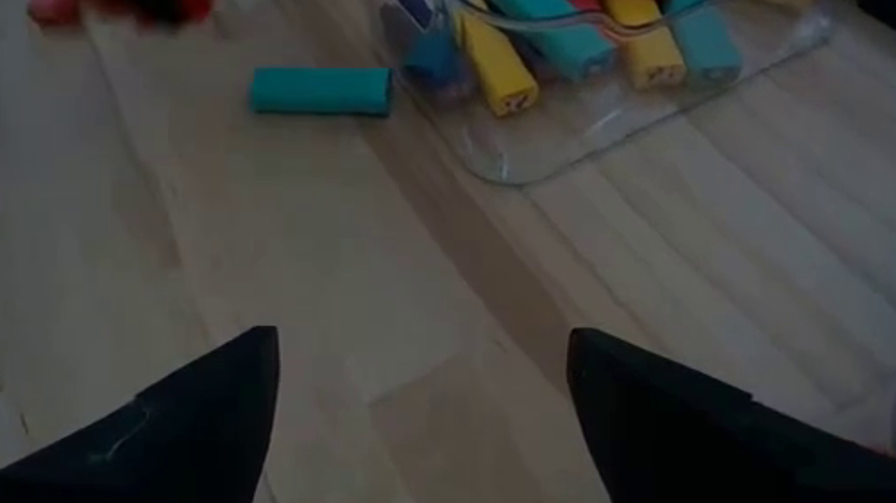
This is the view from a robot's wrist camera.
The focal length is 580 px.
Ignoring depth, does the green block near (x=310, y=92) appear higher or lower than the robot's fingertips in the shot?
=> higher
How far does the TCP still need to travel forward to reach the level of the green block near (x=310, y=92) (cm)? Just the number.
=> 22.4
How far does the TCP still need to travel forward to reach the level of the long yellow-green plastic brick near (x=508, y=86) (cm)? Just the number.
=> 20.7
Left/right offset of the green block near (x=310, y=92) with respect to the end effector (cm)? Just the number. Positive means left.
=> 4.5
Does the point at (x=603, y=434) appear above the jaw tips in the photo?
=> no
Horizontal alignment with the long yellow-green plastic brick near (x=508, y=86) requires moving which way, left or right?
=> right
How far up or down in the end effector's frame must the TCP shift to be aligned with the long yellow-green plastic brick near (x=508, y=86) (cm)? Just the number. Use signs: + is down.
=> -3.0
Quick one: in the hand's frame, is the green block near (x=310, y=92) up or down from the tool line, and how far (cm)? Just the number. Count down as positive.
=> -2.5
